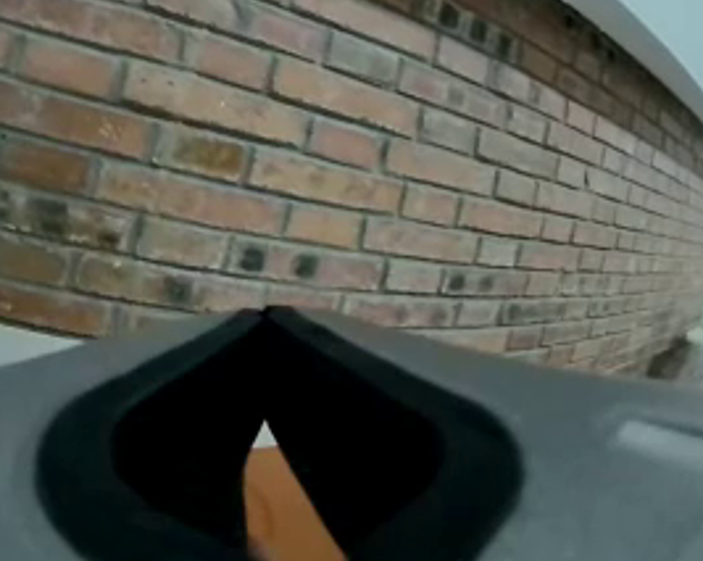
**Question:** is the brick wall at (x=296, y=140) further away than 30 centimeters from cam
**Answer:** yes

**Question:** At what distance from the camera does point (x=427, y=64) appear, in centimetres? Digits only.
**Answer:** 53.9

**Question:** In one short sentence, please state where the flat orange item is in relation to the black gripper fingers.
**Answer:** The flat orange item is between the black gripper fingers.

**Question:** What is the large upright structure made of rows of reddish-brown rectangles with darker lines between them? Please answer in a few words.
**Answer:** A brick wall.

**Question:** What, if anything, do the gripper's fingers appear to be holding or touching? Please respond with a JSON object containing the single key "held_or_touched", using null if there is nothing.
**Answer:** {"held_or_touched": "grey surface"}

